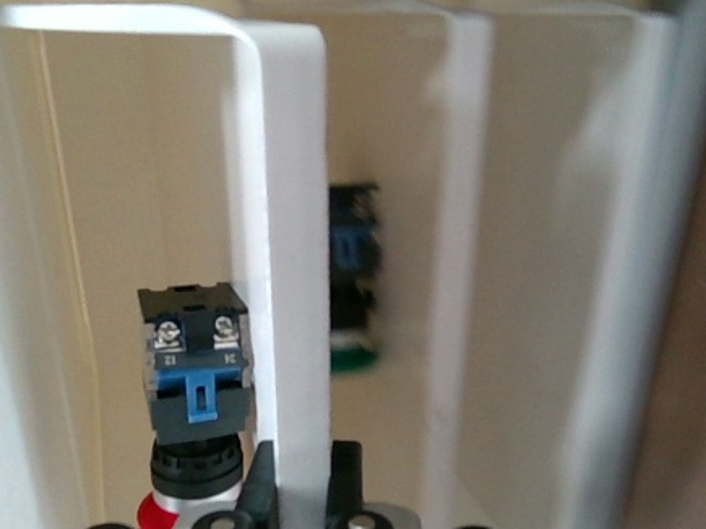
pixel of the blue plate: No blue plate in view
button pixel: (192, 403)
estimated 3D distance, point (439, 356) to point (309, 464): 8.6 centimeters
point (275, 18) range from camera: 15.7 centimeters
